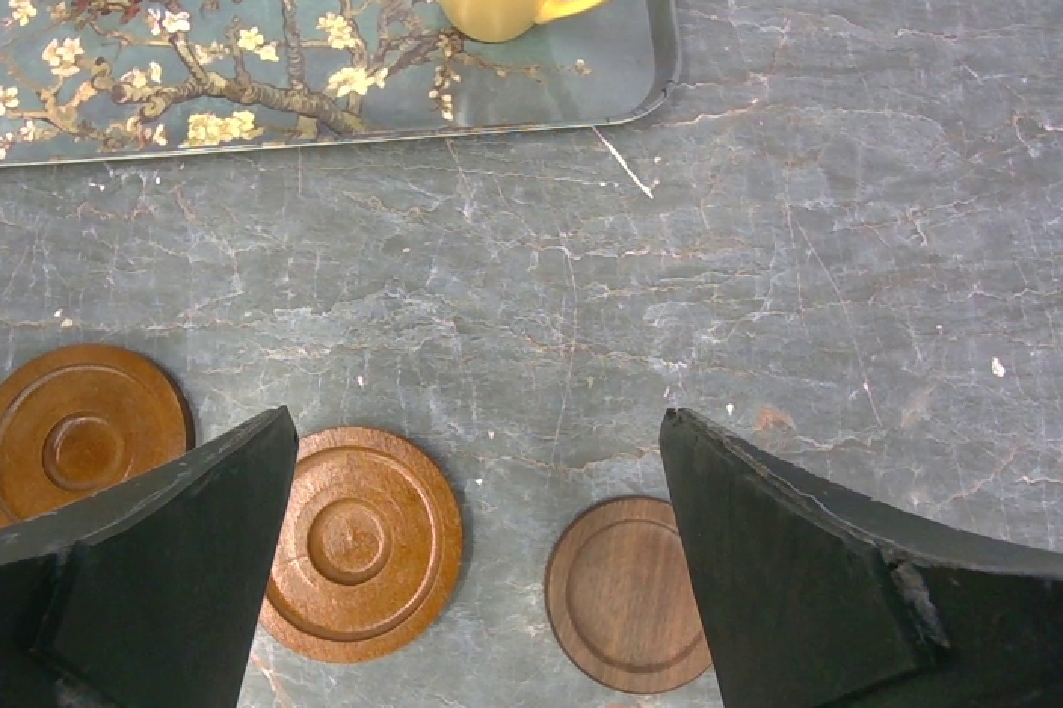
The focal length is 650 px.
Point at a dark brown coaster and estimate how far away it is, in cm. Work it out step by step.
Position in the image: (372, 530)
Opposite edges: (343, 662), (396, 437)
Span in the image = √((396 - 343)² + (662 - 437)²) = 231 px
Physical span ≈ 10.6 cm
Depth = focal length × physical span / span in the image = 650 × 10.6 / 231 = 29.8 cm
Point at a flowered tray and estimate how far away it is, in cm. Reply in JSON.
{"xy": [52, 73], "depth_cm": 37.3}
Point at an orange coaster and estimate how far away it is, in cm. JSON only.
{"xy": [83, 421], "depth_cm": 32.8}
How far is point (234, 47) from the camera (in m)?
0.374
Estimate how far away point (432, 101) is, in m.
0.367
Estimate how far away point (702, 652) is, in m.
0.303
